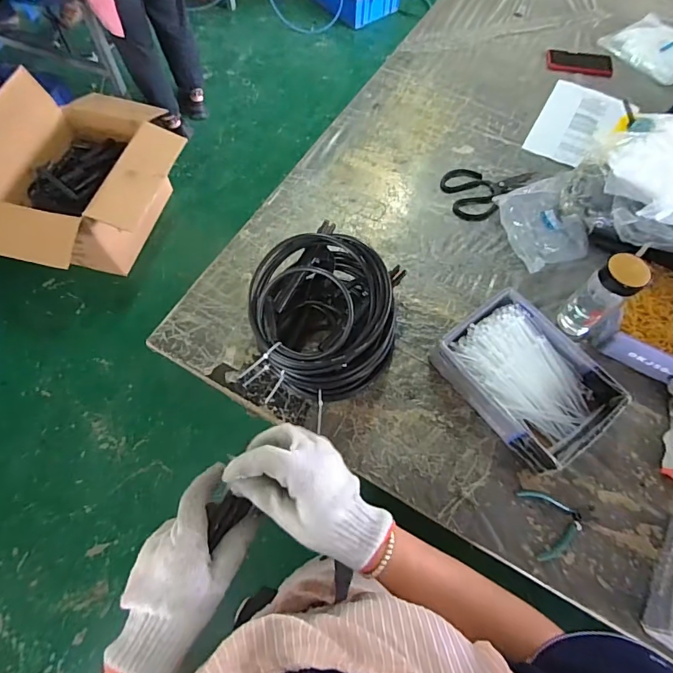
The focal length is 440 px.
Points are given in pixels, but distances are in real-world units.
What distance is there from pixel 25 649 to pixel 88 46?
2.514m

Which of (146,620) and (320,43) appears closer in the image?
(146,620)

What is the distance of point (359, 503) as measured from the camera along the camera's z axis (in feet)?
1.348

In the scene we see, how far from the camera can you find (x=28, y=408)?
148.1 centimetres

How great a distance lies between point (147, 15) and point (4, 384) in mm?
1462

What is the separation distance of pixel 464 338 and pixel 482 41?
923mm

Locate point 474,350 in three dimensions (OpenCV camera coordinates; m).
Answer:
(0.236, 0.022, 0.761)

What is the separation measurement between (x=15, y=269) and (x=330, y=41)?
189.7 centimetres

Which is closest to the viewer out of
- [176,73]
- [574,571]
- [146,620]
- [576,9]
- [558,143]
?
[146,620]

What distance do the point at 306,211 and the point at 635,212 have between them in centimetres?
62.5

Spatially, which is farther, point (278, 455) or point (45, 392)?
point (45, 392)

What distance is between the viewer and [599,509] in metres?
0.689

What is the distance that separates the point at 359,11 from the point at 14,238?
2090 millimetres

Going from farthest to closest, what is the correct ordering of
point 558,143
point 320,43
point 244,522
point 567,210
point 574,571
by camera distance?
point 320,43 → point 558,143 → point 567,210 → point 574,571 → point 244,522

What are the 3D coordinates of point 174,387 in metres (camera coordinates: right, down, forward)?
(-0.556, 0.170, 1.514)

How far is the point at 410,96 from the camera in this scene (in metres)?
1.081

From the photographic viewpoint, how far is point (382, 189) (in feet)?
3.105

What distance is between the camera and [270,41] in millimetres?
2391

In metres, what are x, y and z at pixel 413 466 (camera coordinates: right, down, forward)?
(0.121, 0.202, 0.710)

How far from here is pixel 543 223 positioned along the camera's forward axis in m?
0.917

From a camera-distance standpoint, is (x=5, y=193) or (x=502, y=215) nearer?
(x=502, y=215)

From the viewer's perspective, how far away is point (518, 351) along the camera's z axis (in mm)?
749

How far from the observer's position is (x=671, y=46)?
1.137m
